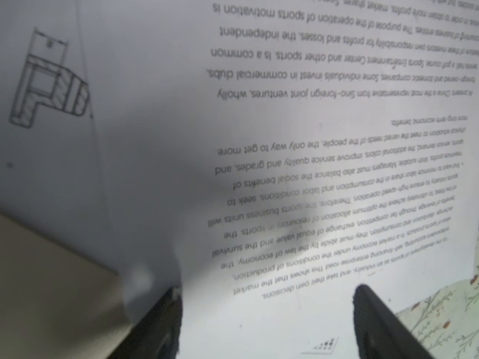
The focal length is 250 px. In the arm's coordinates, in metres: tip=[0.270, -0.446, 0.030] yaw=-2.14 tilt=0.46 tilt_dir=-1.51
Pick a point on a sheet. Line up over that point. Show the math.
Sheet: at (300, 70)
Where the gripper would land: (251, 276)
Offset right in the picture ~ 0.020 m
Offset up in the picture ~ 0.080 m
Picture right, in the arm's axes = (cos(yaw), sin(yaw)) = (cos(-2.14), sin(-2.14)) = (-0.539, -0.842)
Picture up, in the arm's axes = (-sin(yaw), cos(yaw)) = (0.842, -0.539)
Move = offset right * picture right + offset up * picture up = 0.020 * (-0.539, -0.842) + 0.080 * (0.842, -0.539) = (0.057, -0.060) m
Goal = tip + move = (0.270, -0.446) + (0.057, -0.060) = (0.327, -0.506) m
Length of the move = sqrt(0.057**2 + (-0.060)**2) = 0.083 m
Already lined up (within 0.02 m)? 0.083 >= 0.02, so no
